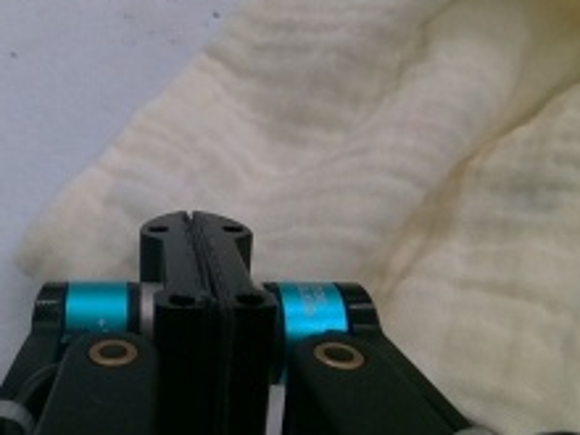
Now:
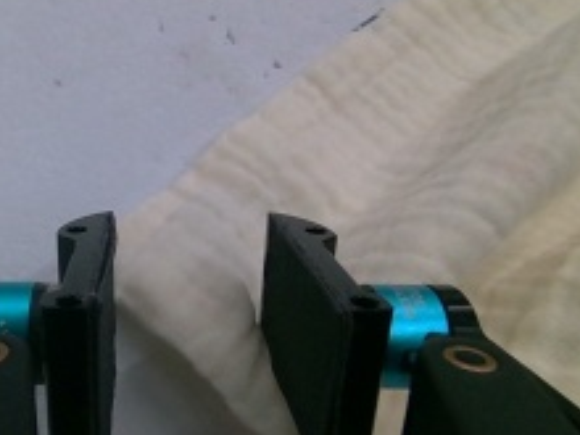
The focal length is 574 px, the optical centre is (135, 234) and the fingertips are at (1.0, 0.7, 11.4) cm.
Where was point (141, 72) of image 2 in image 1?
[89, 36]
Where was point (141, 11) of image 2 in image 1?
out of view
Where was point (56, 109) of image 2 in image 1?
[13, 77]
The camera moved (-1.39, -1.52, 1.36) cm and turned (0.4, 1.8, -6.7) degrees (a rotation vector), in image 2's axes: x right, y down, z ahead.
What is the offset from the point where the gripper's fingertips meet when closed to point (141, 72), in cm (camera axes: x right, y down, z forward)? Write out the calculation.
Same point in image 1: (89, 36)
Lens distortion: small
Without the rotation = (89, 36) rotated by (-0.4, -1.8, 6.7) degrees = (94, 35)
Parallax in x = 94 - 141 = -47 px
Pixels from centre = 94 - 135 = -41 px
Depth = (focal length * move right - pixels from centre * move ahead) / parallax = (574 * (-1.39) - (-41) * 1.36) / (-47) = (-797.86 - (-55.76)) / (-47) = -742.1 / (-47) = 15.8 cm
Right of the camera = (x - centre x) * depth / focal length = (141 - 135) * 15.8 / 574 = 0.2 cm
Down from the camera = (y - centre y) * depth / focal length = (72 - 234) * 15.8 / 574 = -4.5 cm
From the fingertips = (right, down, depth) - fingertips = (0.2, -4.5, 15.8) - (1.0, 0.7, 11.4) = (-0.8, -5.2, 4.4) cm
Between the fingers? no
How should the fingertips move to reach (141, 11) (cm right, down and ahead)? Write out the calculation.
Same point in image 1: out of view, so can't triangulate
Depth ~ 17.3 cm
Right of the camera = (x - centre x) * depth / focal length = (141 - 135) * 17.3 / 574 = 0.2 cm
Down from the camera = (y - centre y) * depth / focal length = (11 - 234) * 17.3 / 574 = -6.7 cm
From the fingertips = (right, down, depth) - fingertips = (0.2, -6.7, 17.3) - (1.0, 0.7, 11.4) = (-0.8, -7.4, 5.9) cm
Between the fingers? no
